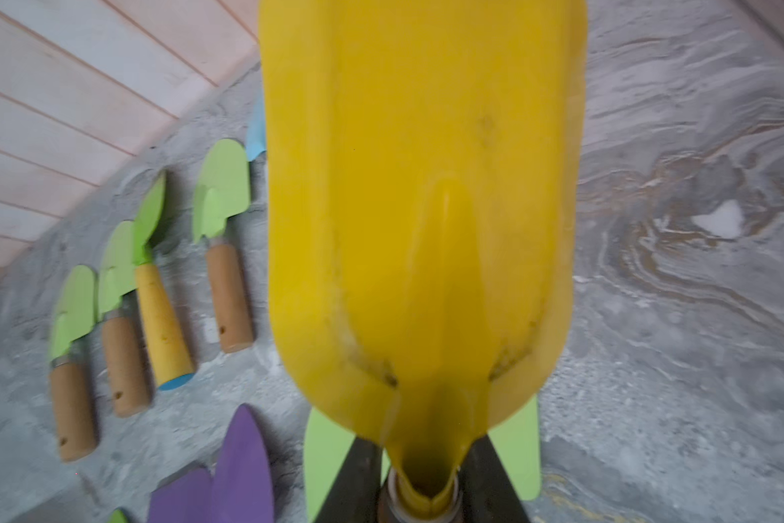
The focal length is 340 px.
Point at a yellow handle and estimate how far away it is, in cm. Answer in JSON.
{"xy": [171, 364], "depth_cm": 26.8}
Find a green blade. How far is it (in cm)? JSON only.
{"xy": [221, 193], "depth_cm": 29.6}
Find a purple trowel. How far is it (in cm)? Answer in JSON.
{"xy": [241, 494], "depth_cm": 22.6}
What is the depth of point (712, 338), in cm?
17.1
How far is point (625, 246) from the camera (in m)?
0.193
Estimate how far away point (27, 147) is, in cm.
35.9
